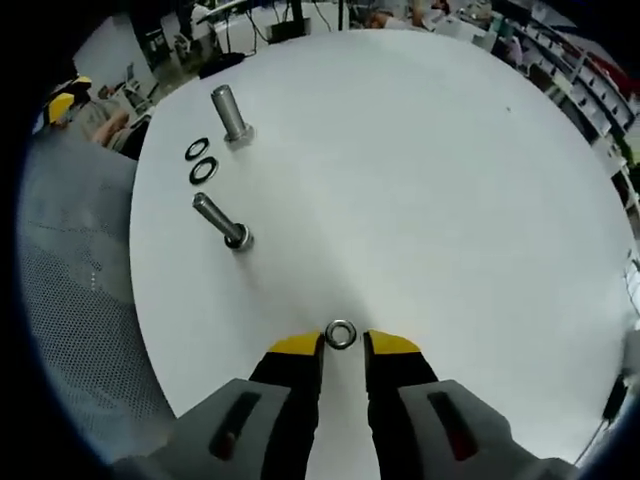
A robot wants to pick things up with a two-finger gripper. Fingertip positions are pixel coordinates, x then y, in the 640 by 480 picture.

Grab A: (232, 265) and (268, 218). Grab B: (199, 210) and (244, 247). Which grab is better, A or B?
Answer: B

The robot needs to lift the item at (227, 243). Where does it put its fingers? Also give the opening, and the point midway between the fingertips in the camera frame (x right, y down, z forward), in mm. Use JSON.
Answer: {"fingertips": [[209, 238], [236, 207]], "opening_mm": 26, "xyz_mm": [-71, -11, 121]}

